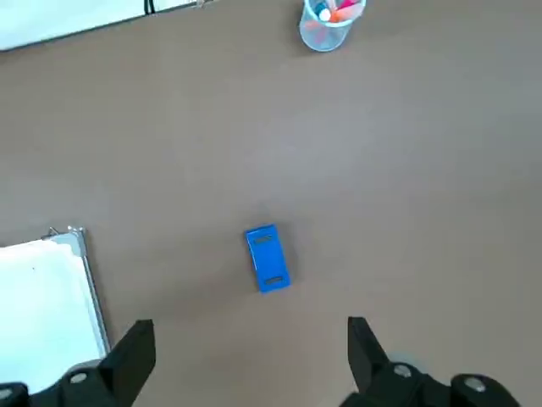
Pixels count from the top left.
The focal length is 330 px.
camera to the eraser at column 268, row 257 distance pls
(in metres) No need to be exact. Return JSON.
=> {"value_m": 0.56}
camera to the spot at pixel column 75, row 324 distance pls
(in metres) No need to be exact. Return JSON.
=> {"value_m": 0.58}
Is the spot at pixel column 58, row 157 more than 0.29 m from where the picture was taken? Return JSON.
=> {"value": true}
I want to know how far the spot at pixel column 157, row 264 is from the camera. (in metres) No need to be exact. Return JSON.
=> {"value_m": 0.59}
